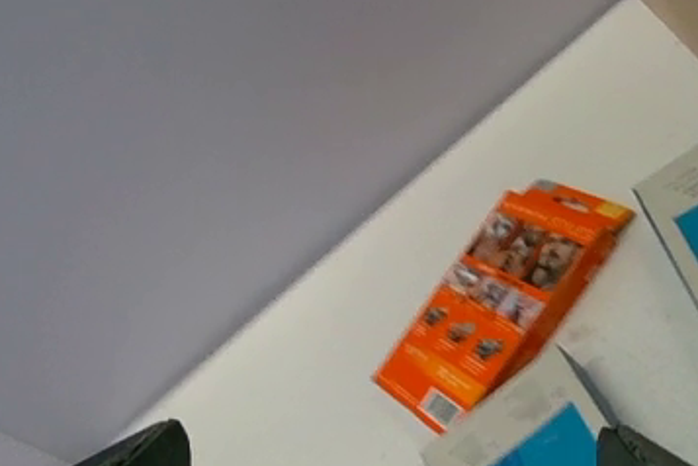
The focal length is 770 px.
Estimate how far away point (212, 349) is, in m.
0.769
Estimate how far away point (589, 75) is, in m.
0.611
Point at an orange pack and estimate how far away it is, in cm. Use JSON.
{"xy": [544, 241], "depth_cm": 52.3}
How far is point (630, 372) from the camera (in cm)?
46.4
